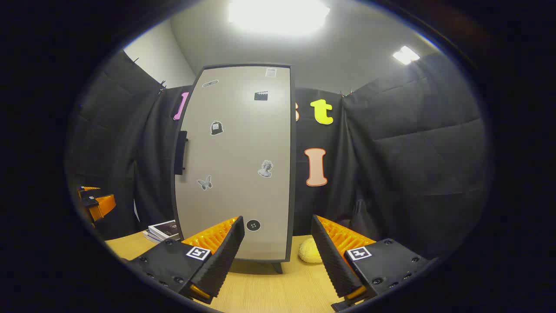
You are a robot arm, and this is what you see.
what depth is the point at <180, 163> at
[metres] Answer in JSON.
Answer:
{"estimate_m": 0.341}
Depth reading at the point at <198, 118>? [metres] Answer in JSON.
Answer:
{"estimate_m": 0.383}
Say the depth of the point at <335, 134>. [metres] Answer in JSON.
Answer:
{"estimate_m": 1.031}
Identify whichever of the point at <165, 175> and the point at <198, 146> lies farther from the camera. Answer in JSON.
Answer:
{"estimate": "point at <165, 175>"}
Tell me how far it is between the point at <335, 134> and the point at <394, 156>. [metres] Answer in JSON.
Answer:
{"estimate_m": 0.571}
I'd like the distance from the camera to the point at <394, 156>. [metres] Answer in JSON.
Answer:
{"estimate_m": 0.516}
